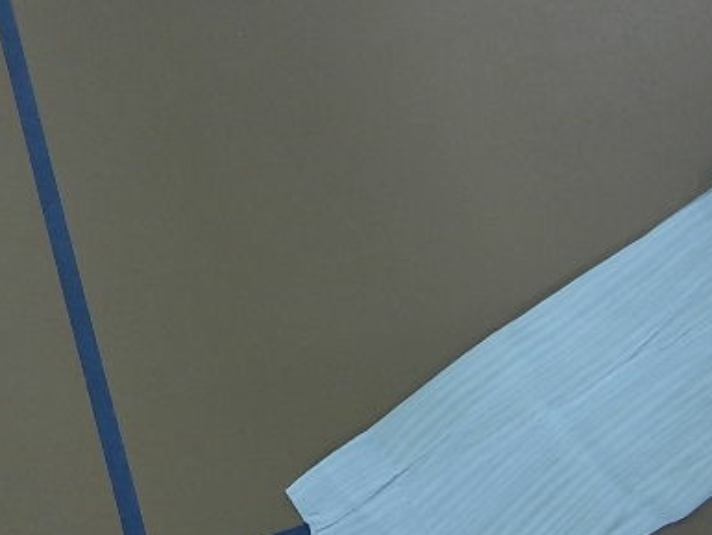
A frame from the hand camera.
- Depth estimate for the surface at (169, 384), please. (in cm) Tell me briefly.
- Looking through the camera, the surface at (169, 384) is about 41.4cm away.
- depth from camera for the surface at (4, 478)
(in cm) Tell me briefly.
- Along the camera's viewing axis, the surface at (4, 478) is 39.8cm out.
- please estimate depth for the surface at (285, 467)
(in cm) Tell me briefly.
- The distance between the lens and the surface at (285, 467) is 40.7cm.
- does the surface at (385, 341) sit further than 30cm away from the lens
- yes
